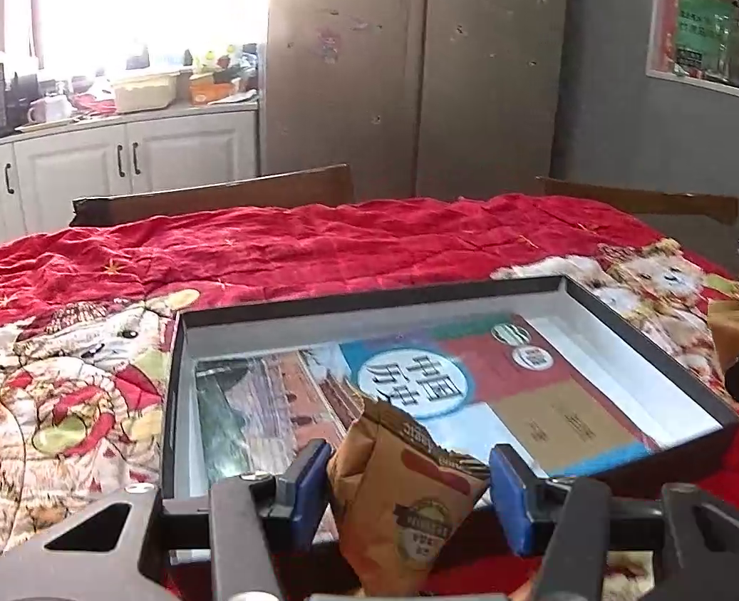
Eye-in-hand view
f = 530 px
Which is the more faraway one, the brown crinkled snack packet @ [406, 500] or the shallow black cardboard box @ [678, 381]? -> The shallow black cardboard box
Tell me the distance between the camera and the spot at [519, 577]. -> About 0.221 meters
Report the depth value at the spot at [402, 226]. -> About 0.643 meters
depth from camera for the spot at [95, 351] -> About 0.388 meters
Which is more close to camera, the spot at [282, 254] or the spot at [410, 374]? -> The spot at [410, 374]
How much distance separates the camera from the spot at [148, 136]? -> About 1.663 meters
